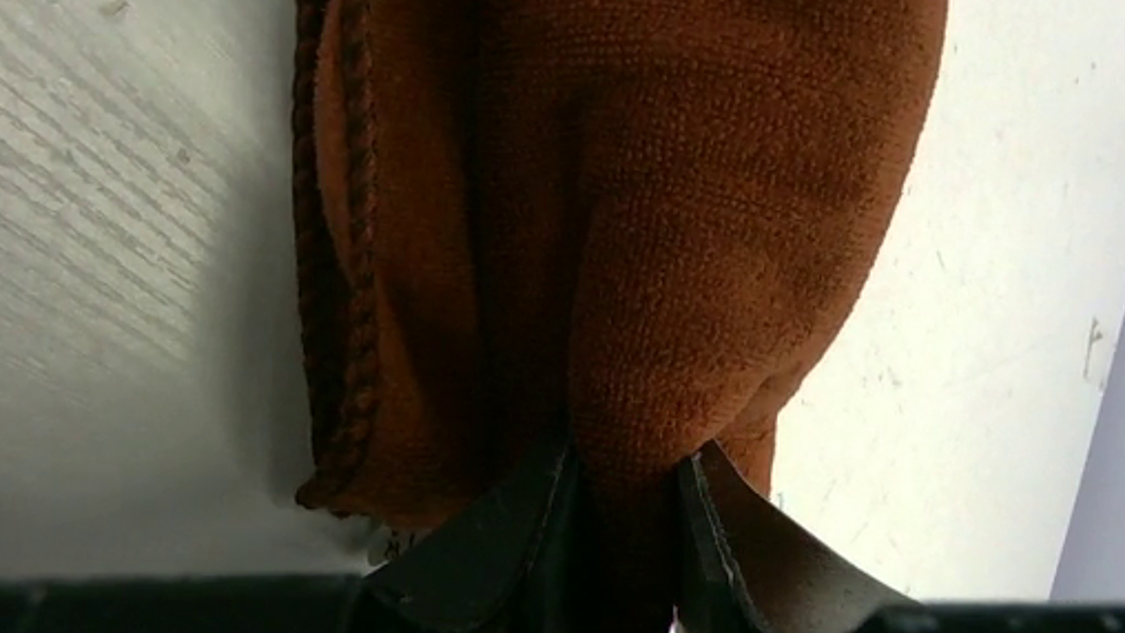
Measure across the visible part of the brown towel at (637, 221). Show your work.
Actual span ≈ 9.0 cm
Edge pixels: (297, 221), (889, 221)
Apparent span = 889 − 297 = 592 px
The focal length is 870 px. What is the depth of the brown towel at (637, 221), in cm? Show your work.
Distance = focal length × actual span / apparent span = 870 × 9.0 / 592 = 13.2 cm
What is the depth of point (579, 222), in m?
0.130
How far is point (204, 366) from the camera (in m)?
0.121
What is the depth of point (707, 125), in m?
0.123
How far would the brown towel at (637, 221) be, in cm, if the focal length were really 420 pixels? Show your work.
Distance = focal length × actual span / apparent span = 420 × 9.0 / 592 = 6.4 cm
